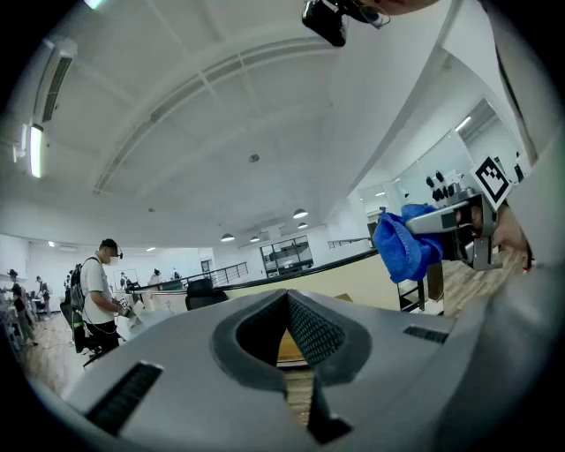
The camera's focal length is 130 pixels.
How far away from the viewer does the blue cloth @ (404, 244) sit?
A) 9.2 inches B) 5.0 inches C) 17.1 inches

B)

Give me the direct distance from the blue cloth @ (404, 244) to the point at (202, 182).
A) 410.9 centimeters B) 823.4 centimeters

A)

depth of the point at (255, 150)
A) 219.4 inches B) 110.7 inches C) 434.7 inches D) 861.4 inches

B)

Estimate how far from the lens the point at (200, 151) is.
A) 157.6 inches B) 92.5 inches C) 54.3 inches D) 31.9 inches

B)

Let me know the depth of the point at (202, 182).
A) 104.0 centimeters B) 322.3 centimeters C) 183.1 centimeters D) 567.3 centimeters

B)

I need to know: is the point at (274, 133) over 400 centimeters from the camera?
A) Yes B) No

B)

